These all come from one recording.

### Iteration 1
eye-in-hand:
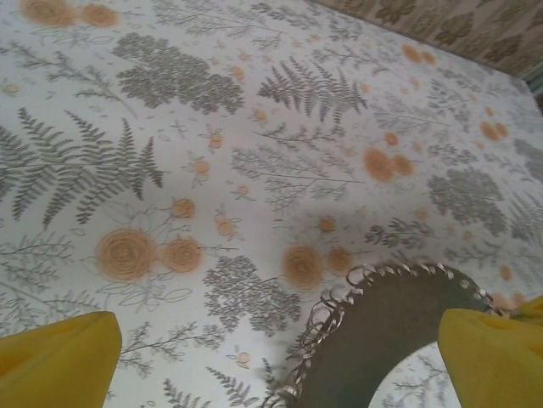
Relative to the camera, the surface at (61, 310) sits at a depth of 0.214m.
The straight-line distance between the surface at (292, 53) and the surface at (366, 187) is 0.195m.
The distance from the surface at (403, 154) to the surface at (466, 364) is 0.377m.
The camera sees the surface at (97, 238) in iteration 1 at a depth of 0.239m.
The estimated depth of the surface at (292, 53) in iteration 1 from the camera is 0.418m.

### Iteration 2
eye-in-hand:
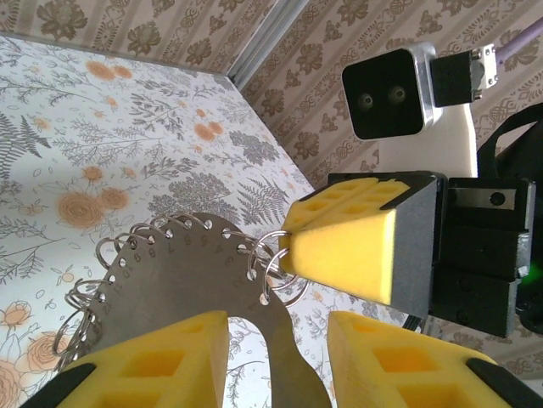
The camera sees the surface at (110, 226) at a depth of 0.358m.
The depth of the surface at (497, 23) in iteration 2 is 0.568m.
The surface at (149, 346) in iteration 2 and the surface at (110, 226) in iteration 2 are 0.324m apart.
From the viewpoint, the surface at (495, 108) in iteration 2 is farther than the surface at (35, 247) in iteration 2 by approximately 0.295m.
